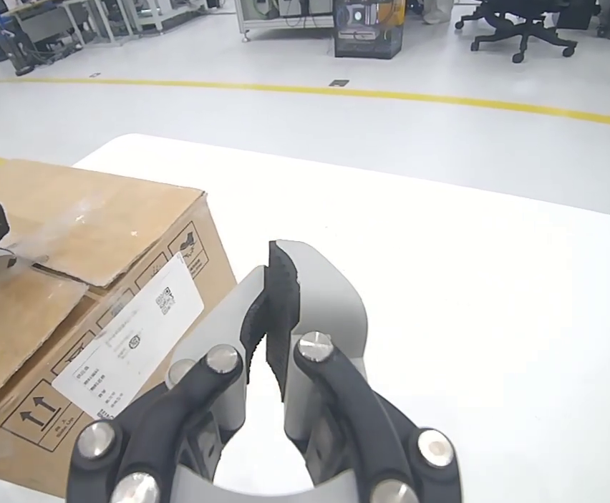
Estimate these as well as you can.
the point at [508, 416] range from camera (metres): 0.29
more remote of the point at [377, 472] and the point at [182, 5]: point at [182, 5]
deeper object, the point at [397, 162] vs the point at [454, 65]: point at [454, 65]
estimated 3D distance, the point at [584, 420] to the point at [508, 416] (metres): 0.06
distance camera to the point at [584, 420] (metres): 0.28
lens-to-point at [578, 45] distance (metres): 2.42
